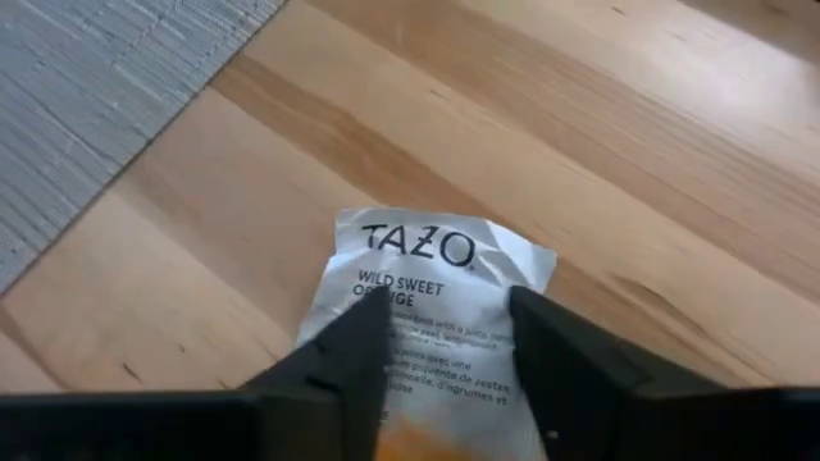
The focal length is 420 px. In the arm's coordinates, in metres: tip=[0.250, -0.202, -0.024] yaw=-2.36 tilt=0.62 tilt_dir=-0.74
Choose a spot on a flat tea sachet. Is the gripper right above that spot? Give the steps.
Flat tea sachet: pixel (429, 306)
Spot straight below the gripper: (458, 302)
Error right in the image ~ -0.008 m
Error up in the image ~ -0.002 m
Image right, in the arm's axes = (cos(yaw), sin(yaw)) = (cos(-2.36), sin(-2.36)) = (-0.710, -0.704)
Image up, in the arm's axes = (-sin(yaw), cos(yaw)) = (0.704, -0.710)
Move = error right * image right + error up * image up = -0.008 * (-0.710, -0.704) + (-0.002) * (0.704, -0.710) = (0.004, 0.007) m
Goal = tip + move = (0.250, -0.202) + (0.004, 0.007) = (0.254, -0.195) m
Length of the move = sqrt(0.004**2 + 0.007**2) = 0.008 m
Lined up (within 0.02 m)? 0.008 < 0.02, so yes
